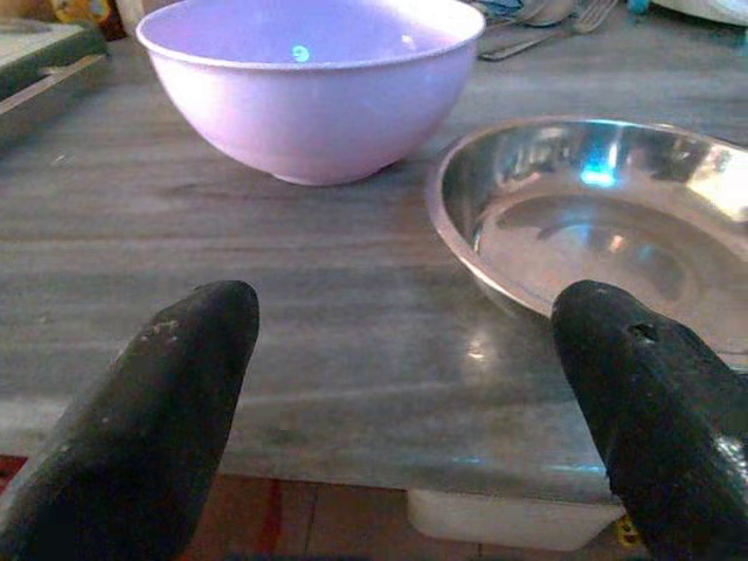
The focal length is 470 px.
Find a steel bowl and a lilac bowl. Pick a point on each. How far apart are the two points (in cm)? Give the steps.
Steel bowl: at (546, 203), depth ≈ 19.3 cm
Lilac bowl: at (316, 92), depth ≈ 15.0 cm
Difference in the image plane ≈ 9.3 cm
Depth difference = 19.3 - 15.0 = 4.3 cm
Straight-line distance = sqrt(difference in the image plane^2 + depth difference^2) = sqrt(9.3^2 + 4.3^2) = 10.2 cm
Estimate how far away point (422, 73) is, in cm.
15.8
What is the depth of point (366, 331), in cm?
14.7
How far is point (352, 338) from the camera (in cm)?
14.4
